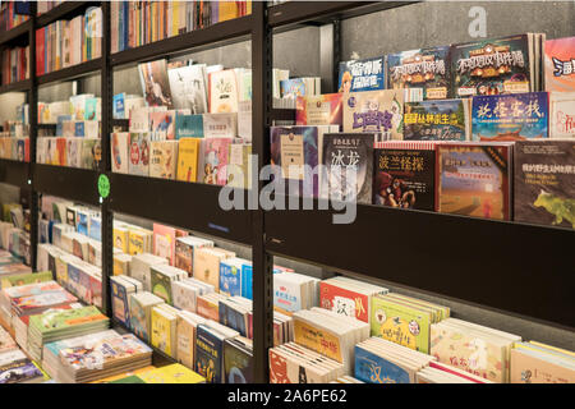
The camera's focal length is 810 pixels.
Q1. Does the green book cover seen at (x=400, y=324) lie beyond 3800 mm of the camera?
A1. No.

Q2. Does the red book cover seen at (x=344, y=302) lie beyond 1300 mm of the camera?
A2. Yes.

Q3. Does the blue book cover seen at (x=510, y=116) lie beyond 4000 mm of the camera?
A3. No.

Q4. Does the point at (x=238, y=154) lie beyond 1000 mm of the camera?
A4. Yes.

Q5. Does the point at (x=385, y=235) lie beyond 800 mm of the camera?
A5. Yes.

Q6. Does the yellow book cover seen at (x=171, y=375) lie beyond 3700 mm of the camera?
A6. No.

